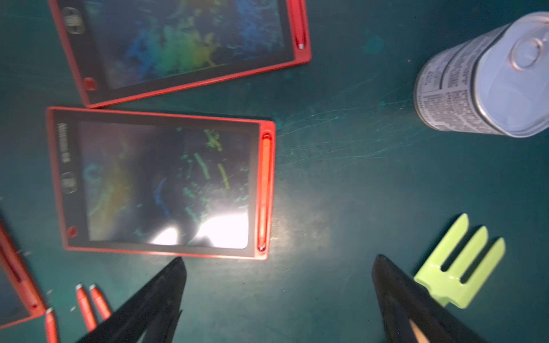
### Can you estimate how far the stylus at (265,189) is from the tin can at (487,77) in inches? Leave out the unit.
7.6

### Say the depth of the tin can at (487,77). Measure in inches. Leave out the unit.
5.3

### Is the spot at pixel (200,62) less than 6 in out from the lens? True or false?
False

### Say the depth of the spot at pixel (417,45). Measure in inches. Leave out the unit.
7.4

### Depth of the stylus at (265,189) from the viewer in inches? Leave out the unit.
8.1

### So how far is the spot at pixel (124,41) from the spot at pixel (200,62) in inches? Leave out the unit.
2.9

